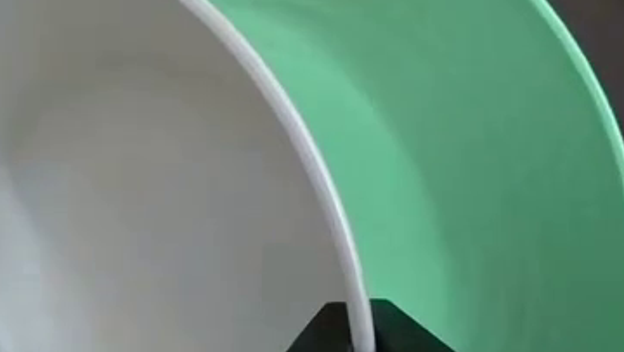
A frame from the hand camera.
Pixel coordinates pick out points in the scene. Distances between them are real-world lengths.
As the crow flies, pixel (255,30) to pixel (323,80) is 3 centimeters.
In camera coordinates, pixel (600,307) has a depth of 15 centimeters.
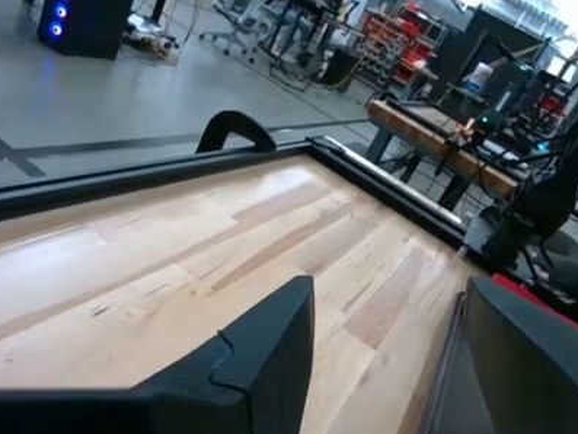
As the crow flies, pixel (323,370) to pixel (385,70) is 504 centimeters.
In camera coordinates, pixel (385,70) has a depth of 500 centimeters.
